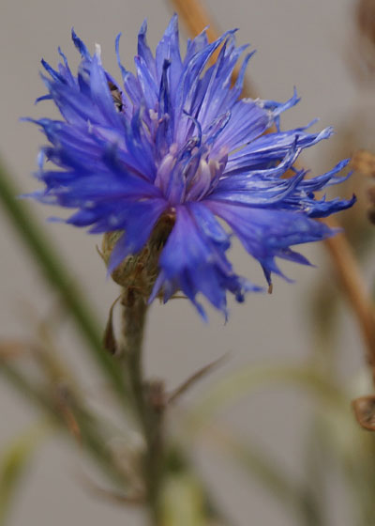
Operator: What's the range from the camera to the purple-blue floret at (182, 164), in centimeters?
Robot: approx. 12.1 cm
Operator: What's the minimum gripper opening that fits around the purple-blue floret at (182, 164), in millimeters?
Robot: approx. 36 mm
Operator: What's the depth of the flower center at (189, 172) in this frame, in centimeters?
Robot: approx. 12.3 cm
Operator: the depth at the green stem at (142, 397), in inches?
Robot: approx. 5.5 in
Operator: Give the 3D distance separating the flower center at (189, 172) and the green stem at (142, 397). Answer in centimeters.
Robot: approx. 3.4 cm
